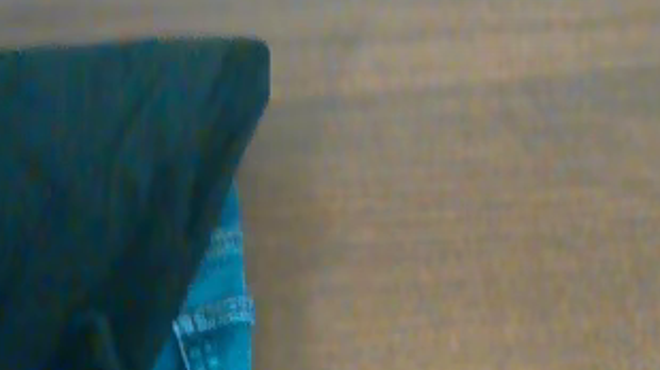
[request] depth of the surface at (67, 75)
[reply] 38.0 cm
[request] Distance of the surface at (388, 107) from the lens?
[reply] 42.2 cm
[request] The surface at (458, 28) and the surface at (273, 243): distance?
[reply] 18.2 cm
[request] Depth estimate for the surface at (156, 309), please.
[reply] 30.6 cm
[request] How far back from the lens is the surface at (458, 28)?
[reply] 44.2 cm
